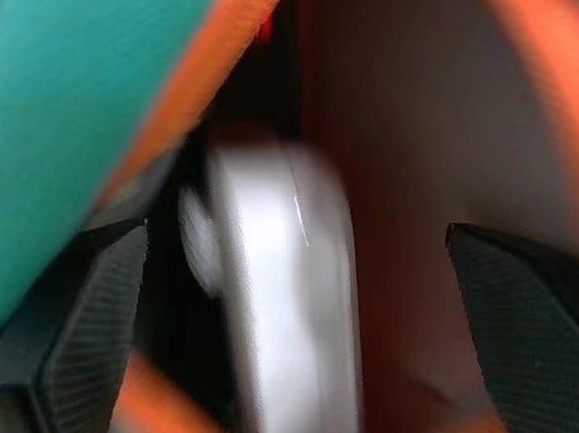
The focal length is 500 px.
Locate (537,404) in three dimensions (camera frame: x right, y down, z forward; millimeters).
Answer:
(36, 27, 74)

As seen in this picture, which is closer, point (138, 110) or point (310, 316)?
point (138, 110)

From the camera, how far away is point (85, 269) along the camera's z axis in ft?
0.23

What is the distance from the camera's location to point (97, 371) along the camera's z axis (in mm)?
71

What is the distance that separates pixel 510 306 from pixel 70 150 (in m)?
0.07

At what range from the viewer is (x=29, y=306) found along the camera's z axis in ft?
0.21

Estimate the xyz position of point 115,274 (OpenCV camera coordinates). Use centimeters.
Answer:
(-2.7, 0.9, 7.7)

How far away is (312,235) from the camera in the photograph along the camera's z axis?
0.11 meters

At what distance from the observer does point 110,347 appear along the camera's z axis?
0.07 metres

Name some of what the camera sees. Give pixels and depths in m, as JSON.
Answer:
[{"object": "smooth white box", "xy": [282, 321], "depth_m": 0.112}]

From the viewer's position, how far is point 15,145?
0.07 m

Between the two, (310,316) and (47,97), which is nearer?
(47,97)

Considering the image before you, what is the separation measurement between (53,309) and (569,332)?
0.07 m

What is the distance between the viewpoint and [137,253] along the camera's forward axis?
9.1cm

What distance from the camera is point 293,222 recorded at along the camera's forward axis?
11.3 cm

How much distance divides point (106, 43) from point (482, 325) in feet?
0.26
